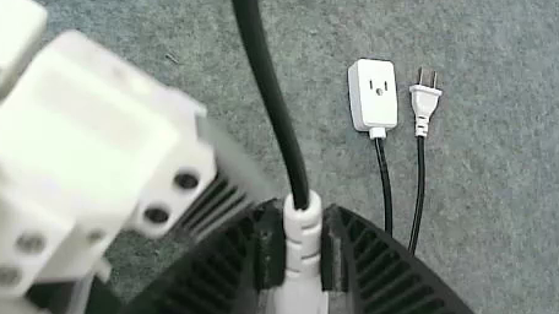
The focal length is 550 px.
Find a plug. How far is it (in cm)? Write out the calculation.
Position in the image: (373, 77)
Endpoints: (372, 60), (372, 137)
Span in the image = 137 - 60 = 77 px
True span ≈ 5.6 cm
Distance = focal length * true span / span in the image = 550 * 5.6 / 77 = 40.0 cm
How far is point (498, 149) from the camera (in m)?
0.45
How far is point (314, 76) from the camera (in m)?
0.40
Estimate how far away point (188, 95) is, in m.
0.35
